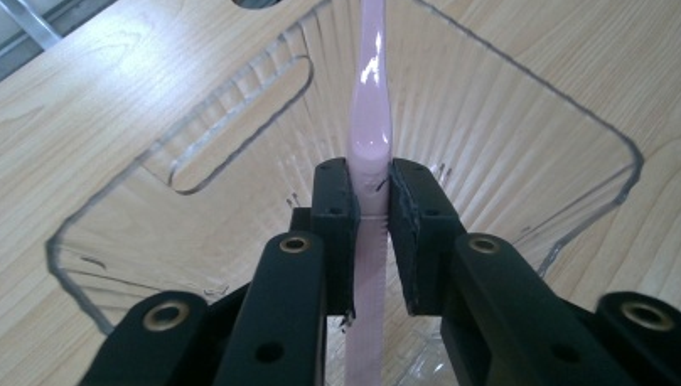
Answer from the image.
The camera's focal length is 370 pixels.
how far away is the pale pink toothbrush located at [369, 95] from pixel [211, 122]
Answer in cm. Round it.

16

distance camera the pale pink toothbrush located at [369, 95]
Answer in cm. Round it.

10

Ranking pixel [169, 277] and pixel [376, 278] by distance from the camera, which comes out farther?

pixel [169, 277]

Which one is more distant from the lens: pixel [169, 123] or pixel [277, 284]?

pixel [169, 123]

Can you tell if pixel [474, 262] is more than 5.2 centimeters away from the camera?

yes

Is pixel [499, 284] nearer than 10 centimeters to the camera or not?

yes

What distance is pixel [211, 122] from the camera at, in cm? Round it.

23

